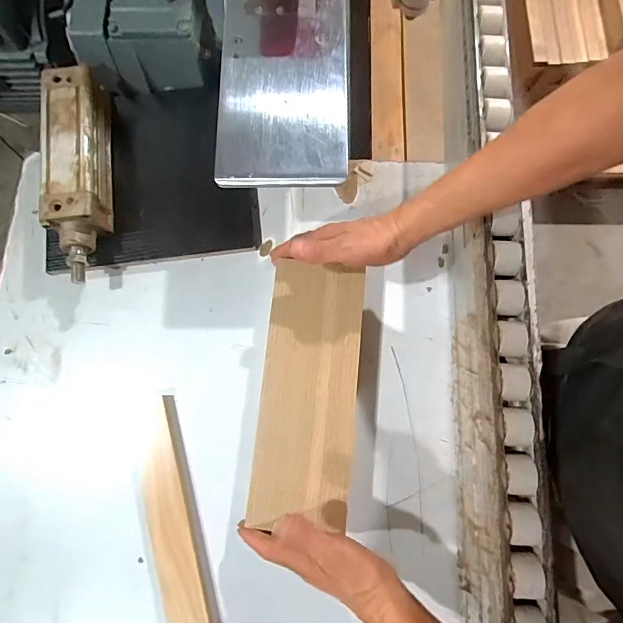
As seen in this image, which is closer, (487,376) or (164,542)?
(487,376)

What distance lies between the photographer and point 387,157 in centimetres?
141.7

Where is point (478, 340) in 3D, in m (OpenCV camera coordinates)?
(0.171, 0.030, 0.440)

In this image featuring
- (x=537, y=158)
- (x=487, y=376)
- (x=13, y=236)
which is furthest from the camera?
(x=13, y=236)

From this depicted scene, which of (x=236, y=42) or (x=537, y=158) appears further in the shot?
(x=236, y=42)

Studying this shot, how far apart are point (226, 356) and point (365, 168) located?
0.32 meters

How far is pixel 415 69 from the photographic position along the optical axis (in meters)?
1.26

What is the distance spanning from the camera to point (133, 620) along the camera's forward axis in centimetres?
50.0

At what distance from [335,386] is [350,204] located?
0.25 m

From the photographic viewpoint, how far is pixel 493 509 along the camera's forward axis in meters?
0.39

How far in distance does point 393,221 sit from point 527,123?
0.458ft

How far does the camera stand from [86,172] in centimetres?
52.3

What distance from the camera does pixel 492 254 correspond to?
43.7cm

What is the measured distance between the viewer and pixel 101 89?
0.61 m

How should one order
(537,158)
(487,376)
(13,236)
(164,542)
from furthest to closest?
(13,236), (164,542), (487,376), (537,158)

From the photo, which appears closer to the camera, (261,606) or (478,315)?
(478,315)

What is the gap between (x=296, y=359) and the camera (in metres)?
0.49

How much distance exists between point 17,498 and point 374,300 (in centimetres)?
49.4

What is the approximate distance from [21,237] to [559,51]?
1.45 metres

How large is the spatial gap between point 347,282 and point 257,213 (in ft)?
0.56

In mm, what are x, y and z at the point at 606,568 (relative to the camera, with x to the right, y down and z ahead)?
(280, 244, 409)

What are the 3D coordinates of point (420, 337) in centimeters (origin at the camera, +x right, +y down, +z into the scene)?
(13.7, 3.2, 54.0)

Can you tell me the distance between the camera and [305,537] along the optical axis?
38.5 centimetres
